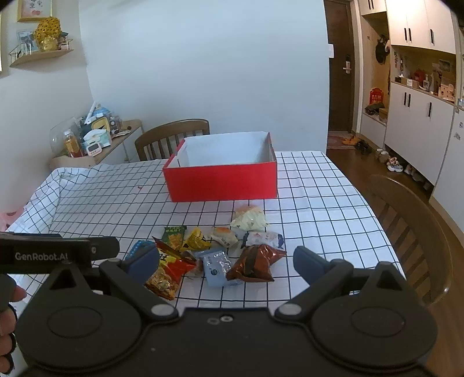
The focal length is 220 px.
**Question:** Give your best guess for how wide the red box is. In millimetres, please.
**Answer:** ~272 mm

